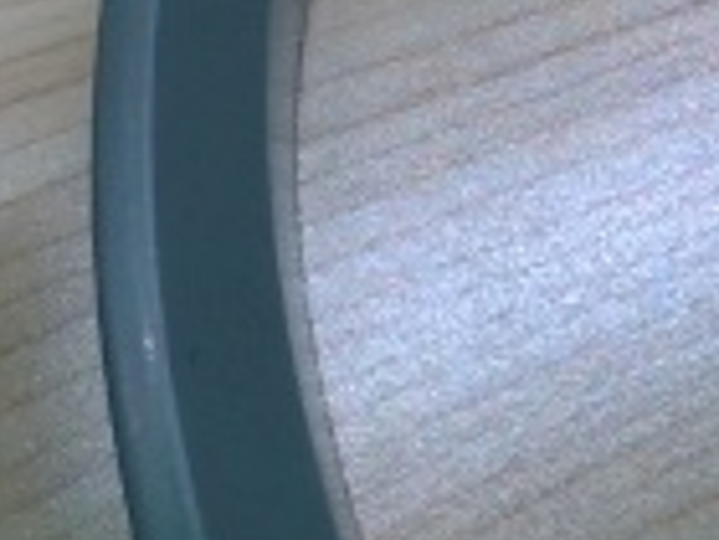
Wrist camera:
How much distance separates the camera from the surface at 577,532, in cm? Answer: That's 9.2 cm.
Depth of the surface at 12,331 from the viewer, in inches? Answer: Depth: 3.9 in.
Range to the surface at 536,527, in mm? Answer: Close to 92 mm.
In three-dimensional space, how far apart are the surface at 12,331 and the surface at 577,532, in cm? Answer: The distance is about 5.1 cm.
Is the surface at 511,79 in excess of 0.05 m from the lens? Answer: Yes
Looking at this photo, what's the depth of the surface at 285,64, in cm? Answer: Looks like 9.4 cm.
